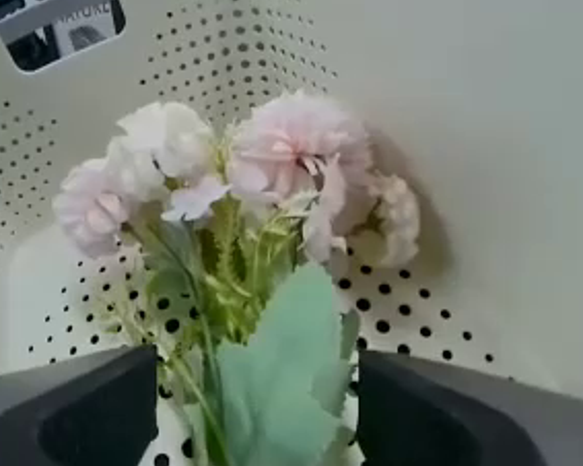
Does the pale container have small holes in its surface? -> Yes, it has many small round holes.
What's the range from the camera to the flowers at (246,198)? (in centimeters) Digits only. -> 11.1
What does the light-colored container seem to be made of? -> It seems to be made of plastic.
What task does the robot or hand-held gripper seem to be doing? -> It seems to be picking up a bouquet from a basket or placing it there.
